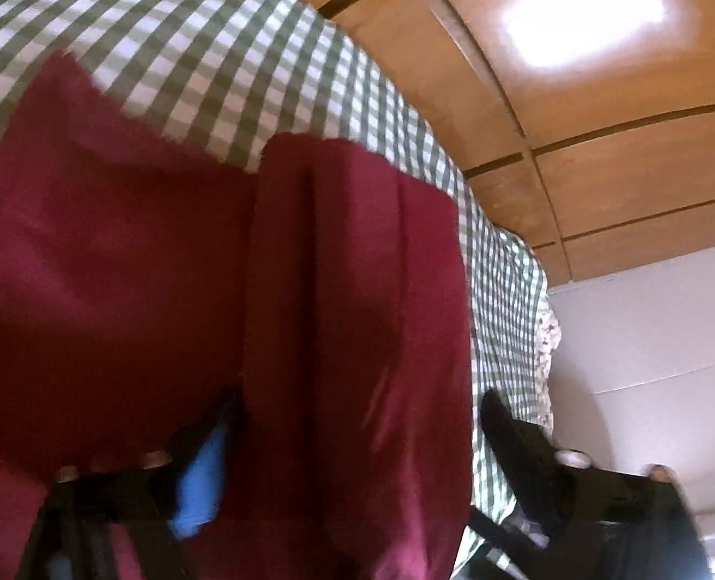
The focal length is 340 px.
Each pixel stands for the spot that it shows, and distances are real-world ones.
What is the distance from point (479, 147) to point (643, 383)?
959 millimetres

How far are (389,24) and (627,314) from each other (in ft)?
3.692

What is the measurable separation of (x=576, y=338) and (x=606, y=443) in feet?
1.295

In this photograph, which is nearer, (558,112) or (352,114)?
(352,114)

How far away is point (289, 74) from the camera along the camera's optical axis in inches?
8.82

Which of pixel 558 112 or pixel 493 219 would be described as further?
pixel 493 219

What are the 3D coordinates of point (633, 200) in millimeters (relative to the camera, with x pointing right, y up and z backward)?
(615, 211, -553)

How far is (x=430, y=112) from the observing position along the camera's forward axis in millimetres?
433

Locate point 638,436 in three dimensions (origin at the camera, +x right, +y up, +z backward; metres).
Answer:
(0.928, -0.473, -0.746)

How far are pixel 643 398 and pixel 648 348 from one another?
0.169 meters

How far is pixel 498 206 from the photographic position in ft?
2.147

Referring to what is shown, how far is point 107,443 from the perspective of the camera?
0.085 meters

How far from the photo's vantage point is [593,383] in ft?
2.981

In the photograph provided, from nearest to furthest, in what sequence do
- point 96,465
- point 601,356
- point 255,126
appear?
1. point 96,465
2. point 255,126
3. point 601,356

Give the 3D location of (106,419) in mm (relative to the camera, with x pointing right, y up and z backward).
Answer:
(-88, -44, -88)

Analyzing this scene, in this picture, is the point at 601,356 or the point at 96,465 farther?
the point at 601,356

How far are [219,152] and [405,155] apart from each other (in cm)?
23.9

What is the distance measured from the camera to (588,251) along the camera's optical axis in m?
0.804

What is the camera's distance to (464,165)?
0.543 metres

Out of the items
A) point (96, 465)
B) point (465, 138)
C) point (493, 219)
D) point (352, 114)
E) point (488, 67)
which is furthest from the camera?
point (493, 219)

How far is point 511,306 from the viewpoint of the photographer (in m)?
0.646

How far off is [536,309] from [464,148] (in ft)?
1.492

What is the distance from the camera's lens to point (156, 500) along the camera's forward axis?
0.054 m
